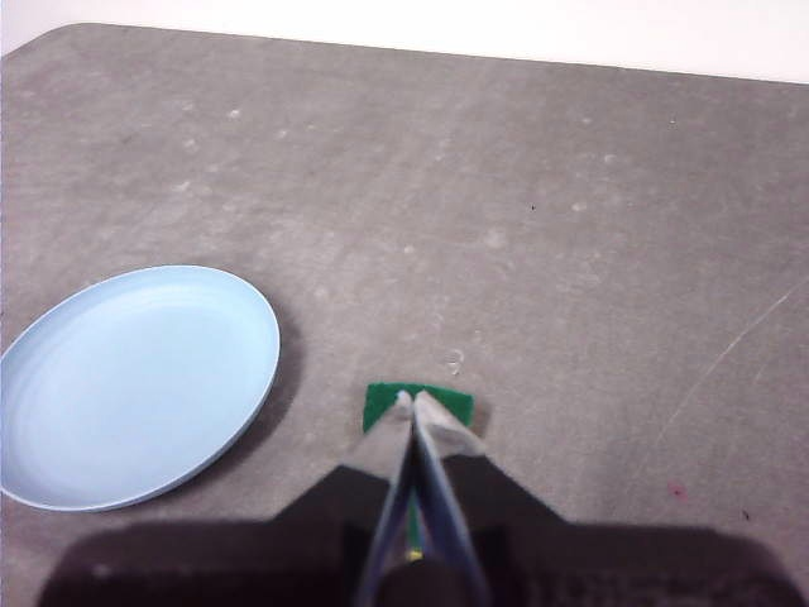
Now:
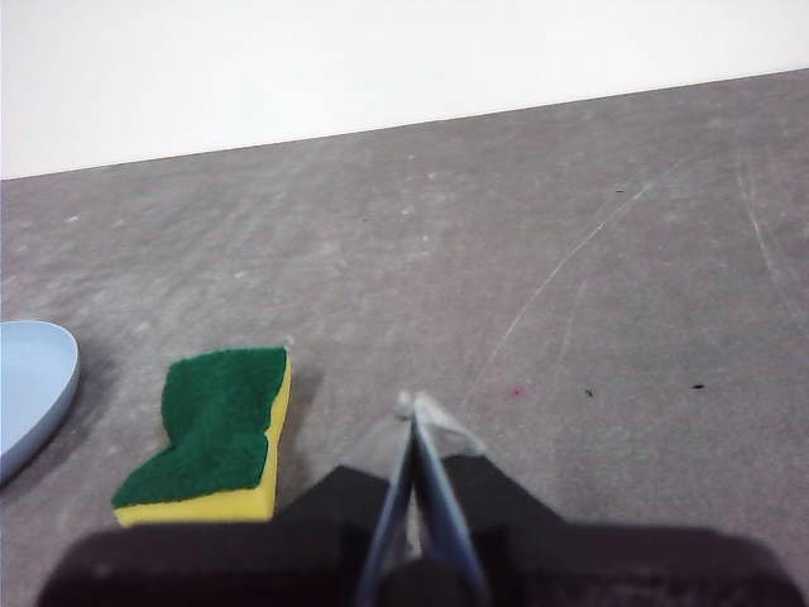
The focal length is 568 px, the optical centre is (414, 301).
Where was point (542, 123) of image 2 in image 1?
[740, 108]
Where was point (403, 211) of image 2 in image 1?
[575, 206]
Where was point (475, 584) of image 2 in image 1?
on the gripper
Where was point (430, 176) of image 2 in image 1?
[606, 159]
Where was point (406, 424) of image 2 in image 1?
on the gripper
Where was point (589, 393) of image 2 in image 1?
[746, 516]
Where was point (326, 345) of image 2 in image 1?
[495, 373]
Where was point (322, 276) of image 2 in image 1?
[490, 277]
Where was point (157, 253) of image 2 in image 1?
[325, 193]
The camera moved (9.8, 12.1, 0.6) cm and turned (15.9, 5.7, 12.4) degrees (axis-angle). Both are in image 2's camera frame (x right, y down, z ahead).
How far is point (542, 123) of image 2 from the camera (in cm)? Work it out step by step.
Match in image 1: (740, 108)
Lens distortion: small
Without the rotation = (740, 108) rotated by (-15.9, -5.7, -12.4) degrees = (624, 225)
Parallax in y = 225 - 123 = 102 px
Pixels from centre = 225 - 301 = -76 px
Depth = (focal length · move down - pixels from centre · move ahead) / parallax = (568 · 12.1 - (-76) · 0.6) / 102 = (6872.8 - (-45.6)) / 102 = 6918.4 / 102 = 67.8 cm
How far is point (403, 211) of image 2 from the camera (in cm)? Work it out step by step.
Match in image 1: (575, 206)
Lens distortion: small
Without the rotation = (575, 206) rotated by (-15.9, -5.7, -12.4) degrees = (507, 339)
Parallax in y = 339 - 211 = 128 px
Pixels from centre = 339 - 301 = 38 px
Depth = (focal length · move down - pixels from centre · move ahead) / parallax = (568 · 12.1 - 38 · 0.6) / 128 = (6872.8 - 22.8) / 128 = 6850 / 128 = 53.5 cm
